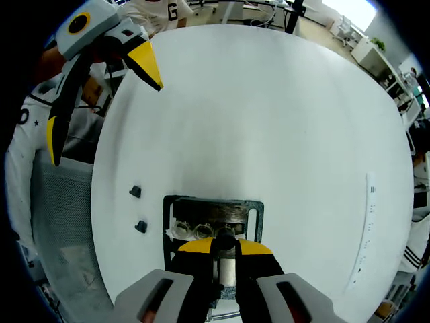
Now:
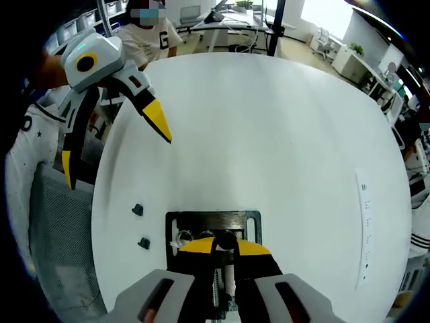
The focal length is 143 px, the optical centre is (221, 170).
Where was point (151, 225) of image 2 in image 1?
[149, 208]
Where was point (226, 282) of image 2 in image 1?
[221, 273]
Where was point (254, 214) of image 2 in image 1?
[258, 206]
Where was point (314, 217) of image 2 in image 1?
[318, 213]
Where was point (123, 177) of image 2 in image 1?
[121, 157]
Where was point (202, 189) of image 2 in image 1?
[204, 173]
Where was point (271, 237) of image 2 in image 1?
[272, 230]
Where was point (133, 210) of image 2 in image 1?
[130, 192]
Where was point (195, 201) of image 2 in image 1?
[196, 185]
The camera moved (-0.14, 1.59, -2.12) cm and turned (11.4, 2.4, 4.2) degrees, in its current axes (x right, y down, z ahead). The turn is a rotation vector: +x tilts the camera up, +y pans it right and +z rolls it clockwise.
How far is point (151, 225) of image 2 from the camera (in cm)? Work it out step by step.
Same point in image 1: (149, 208)
Lens distortion: too large to triangulate
Depth ≈ 19.2 cm
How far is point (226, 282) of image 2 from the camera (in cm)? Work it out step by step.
Same point in image 1: (221, 273)
Lens distortion: too large to triangulate
Depth ≈ 13.8 cm
